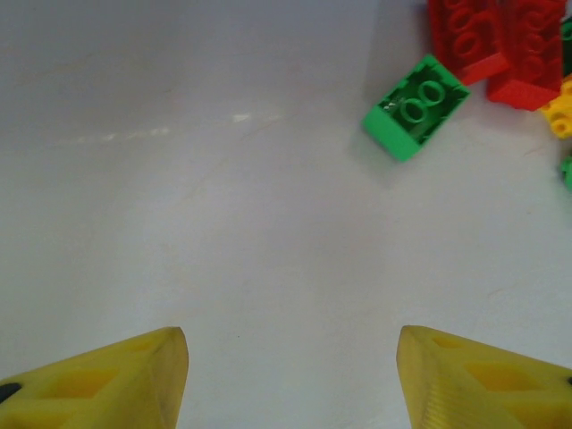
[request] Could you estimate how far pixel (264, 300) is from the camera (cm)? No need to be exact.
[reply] Pixel (264, 300) sits about 16 cm away.
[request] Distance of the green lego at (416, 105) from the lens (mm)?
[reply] It's roughly 172 mm from the lens.
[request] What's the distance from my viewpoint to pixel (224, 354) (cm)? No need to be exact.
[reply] I'd estimate 15 cm.
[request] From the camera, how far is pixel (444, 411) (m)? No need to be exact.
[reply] It's 0.07 m away.
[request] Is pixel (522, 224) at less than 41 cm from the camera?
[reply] yep
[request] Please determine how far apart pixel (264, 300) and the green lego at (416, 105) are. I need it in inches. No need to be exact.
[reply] I get 5 in.
